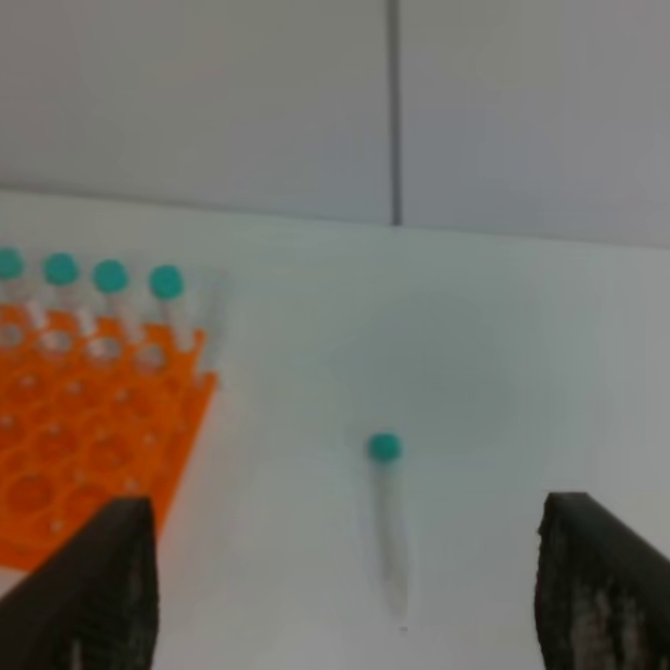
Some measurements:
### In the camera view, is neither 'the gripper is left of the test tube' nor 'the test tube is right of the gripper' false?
yes

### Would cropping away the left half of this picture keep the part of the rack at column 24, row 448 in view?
no

